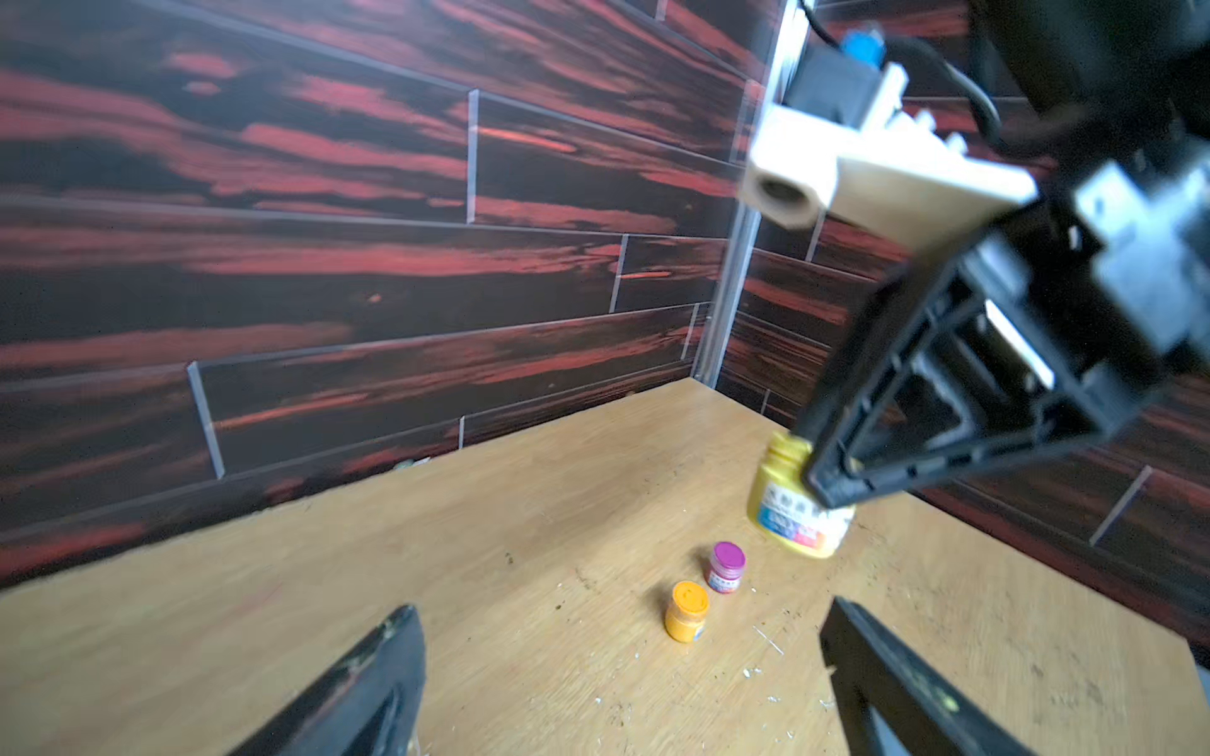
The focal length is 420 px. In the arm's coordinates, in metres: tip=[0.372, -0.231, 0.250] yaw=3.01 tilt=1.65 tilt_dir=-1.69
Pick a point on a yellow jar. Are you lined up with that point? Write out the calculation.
Yellow jar: pixel (691, 600)
Spot straight below the gripper: below the image
Error right in the image ≈ 0.086 m
Error up in the image ≈ 0.194 m
Image right, in the arm's axes = (cos(yaw), sin(yaw)) = (cos(3.01), sin(3.01)) = (-0.991, 0.131)
Image up, in the arm's axes = (-sin(yaw), cos(yaw)) = (-0.131, -0.991)
Move = error right * image right + error up * image up = 0.086 * (-0.991, 0.131) + 0.194 * (-0.131, -0.991) = (-0.111, -0.181) m
Goal = tip + move = (0.372, -0.231) + (-0.111, -0.181) = (0.261, -0.412) m
Length of the move = sqrt((-0.111)^2 + (-0.181)^2) = 0.212 m
Lined up (within 0.02 m)? 0.212 >= 0.02, so no
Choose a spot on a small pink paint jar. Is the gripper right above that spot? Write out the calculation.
Small pink paint jar: pixel (728, 560)
Spot straight below the gripper: below the image
Error right in the image ≈ 0.130 m
Error up in the image ≈ 0.242 m
Image right, in the arm's axes = (cos(yaw), sin(yaw)) = (cos(3.01), sin(3.01)) = (-0.991, 0.131)
Image up, in the arm's axes = (-sin(yaw), cos(yaw)) = (-0.131, -0.991)
Move = error right * image right + error up * image up = 0.130 * (-0.991, 0.131) + 0.242 * (-0.131, -0.991) = (-0.161, -0.223) m
Goal = tip + move = (0.372, -0.231) + (-0.161, -0.223) = (0.211, -0.454) m
Length of the move = sqrt((-0.161)^2 + (-0.223)^2) = 0.275 m
Lined up (within 0.02 m)? 0.275 >= 0.02, so no
